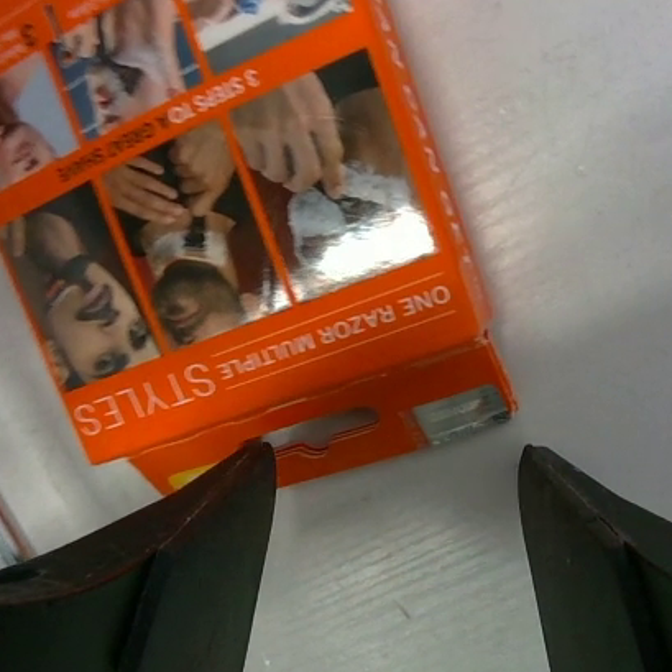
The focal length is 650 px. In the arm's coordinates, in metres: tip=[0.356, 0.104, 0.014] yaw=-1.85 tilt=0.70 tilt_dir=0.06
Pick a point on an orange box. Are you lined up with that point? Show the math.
Orange box: at (197, 156)
Where the gripper would land if it went straight down: (384, 450)
Offset right in the image ≈ -0.033 m
Offset up in the image ≈ 0.063 m
Image right, in the arm's axes = (cos(yaw), sin(yaw)) = (cos(-1.85), sin(-1.85)) = (-0.276, -0.961)
Image up, in the arm's axes = (-sin(yaw), cos(yaw)) = (0.961, -0.276)
Move = offset right * image right + offset up * image up = -0.033 * (-0.276, -0.961) + 0.063 * (0.961, -0.276) = (0.070, 0.014) m
Goal = tip + move = (0.356, 0.104) + (0.070, 0.014) = (0.426, 0.118) m
Distance to move = sqrt(0.070^2 + 0.014^2) = 0.071 m
Lined up (within 0.02 m)? 0.071 >= 0.02, so no
